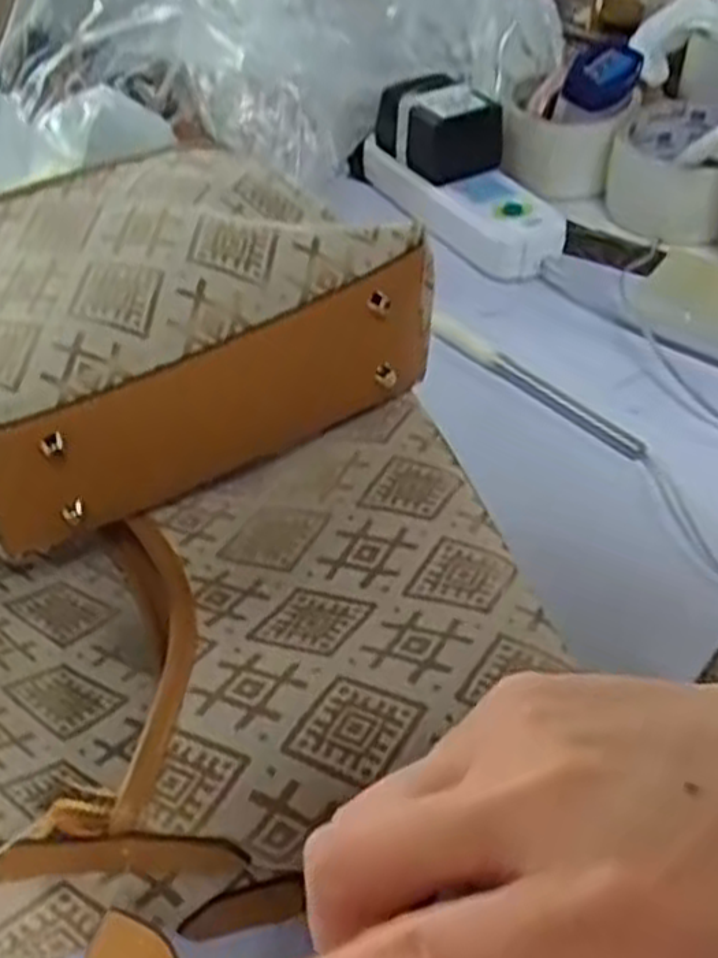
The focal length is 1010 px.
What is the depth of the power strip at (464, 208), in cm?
65.9
